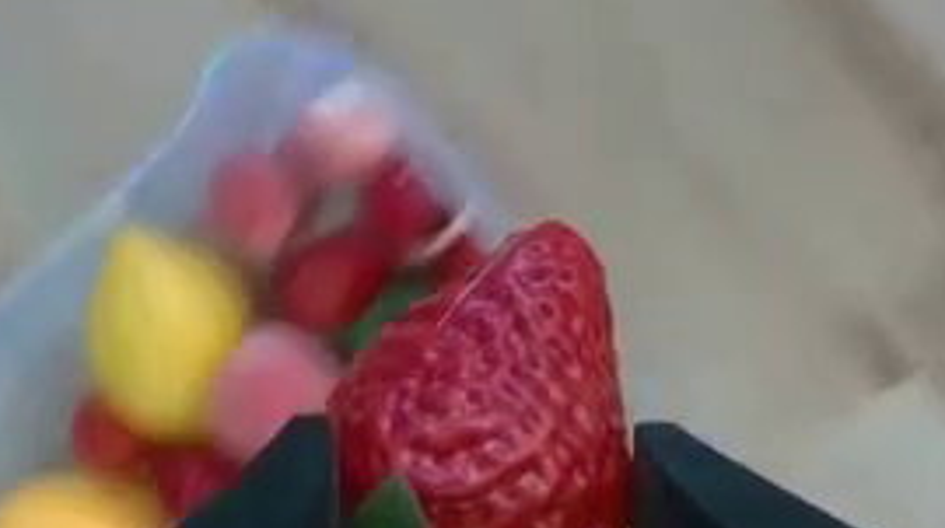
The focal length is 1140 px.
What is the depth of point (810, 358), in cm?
29.6
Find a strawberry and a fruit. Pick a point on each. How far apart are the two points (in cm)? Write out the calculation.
Strawberry: pixel (474, 407), depth ≈ 10.9 cm
Fruit: pixel (166, 319), depth ≈ 28.2 cm
Difference in the image plane ≈ 6.5 cm
Depth difference = 28.2 − 10.9 = 17.3 cm
Distance = √(difference in the image plane² + depth difference²) = √(6.5² + 17.3²) = 18.5 cm
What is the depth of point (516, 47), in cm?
29.6
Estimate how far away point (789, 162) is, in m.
0.289
